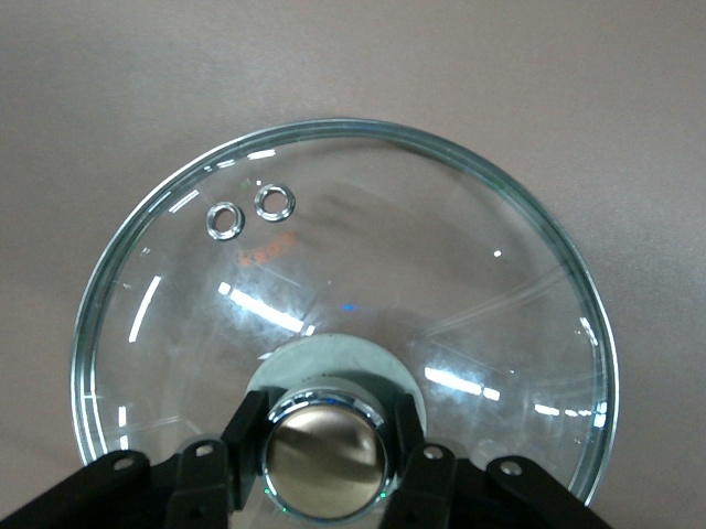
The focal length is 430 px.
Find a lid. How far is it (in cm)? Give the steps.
Pixel: (342, 231)
Edge pixels: (90, 280), (606, 320)
Span in the image = sqrt((606 - 90)^2 + (320 - 280)^2) = 518 px
Actual span: about 23.9 cm
Distance from the camera = focal length * actual span / span in the image = 430 * 23.9 / 518 = 19.8 cm
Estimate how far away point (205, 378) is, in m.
0.22
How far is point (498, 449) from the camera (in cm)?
22.0
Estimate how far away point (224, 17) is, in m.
0.20
